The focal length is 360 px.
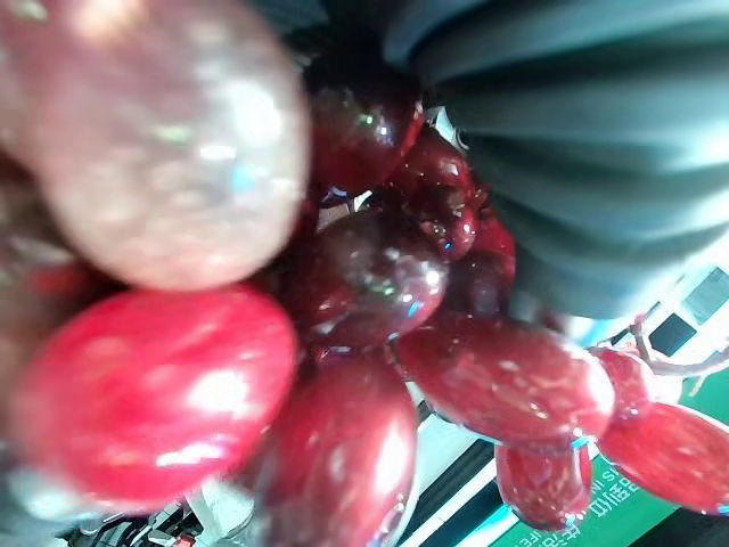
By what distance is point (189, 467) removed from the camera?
6.0 cm

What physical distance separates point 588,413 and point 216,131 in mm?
79

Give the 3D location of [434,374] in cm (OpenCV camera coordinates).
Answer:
(1.3, 1.7, 7.5)

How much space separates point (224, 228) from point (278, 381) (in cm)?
2.9

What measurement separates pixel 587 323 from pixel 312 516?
6.3 cm

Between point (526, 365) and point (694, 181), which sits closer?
point (694, 181)

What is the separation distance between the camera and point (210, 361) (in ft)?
0.201

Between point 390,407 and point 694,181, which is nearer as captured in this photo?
point 694,181

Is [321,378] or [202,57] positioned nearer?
[202,57]

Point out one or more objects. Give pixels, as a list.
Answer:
- green sign [620,501]

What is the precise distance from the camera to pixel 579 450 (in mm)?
75

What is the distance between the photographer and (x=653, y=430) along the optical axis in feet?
0.279

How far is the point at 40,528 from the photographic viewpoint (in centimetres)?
6.1

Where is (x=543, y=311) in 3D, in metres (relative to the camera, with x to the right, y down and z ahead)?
(0.033, 0.003, 0.070)

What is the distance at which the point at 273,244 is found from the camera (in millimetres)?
66

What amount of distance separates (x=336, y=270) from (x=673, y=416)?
0.089m

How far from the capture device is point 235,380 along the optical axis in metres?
0.063

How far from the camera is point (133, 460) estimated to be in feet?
0.171
